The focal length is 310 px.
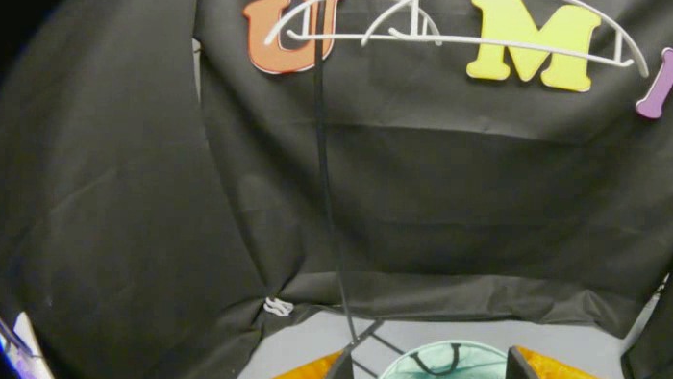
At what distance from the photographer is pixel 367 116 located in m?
0.781

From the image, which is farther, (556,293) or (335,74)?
(556,293)

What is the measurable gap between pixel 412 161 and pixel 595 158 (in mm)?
533

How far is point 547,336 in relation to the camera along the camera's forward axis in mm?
901

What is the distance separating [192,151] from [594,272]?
4.662 ft

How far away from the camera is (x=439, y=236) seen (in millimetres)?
941

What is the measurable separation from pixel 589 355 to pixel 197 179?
5.342ft

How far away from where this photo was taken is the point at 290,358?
3.265 feet

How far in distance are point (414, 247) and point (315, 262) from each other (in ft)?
1.287

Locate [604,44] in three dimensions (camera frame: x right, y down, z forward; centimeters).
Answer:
(61.2, -46.1, 47.5)

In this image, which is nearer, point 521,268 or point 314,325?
point 521,268

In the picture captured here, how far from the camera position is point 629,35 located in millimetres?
430

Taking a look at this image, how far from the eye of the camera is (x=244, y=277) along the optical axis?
110.7 cm

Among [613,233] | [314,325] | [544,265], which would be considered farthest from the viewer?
[314,325]

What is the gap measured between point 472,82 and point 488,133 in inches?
6.28

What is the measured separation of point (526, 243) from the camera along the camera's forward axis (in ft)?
2.830

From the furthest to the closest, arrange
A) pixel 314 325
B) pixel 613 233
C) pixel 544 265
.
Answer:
pixel 314 325
pixel 544 265
pixel 613 233

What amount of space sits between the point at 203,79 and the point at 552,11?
984 millimetres

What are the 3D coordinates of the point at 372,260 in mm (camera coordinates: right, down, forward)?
(125, 290, 1086)

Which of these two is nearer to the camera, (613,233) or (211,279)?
(613,233)

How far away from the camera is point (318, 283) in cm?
117.7

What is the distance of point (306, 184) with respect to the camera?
96.3cm

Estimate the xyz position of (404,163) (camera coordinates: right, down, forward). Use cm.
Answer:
(18.2, -8.3, 82.3)
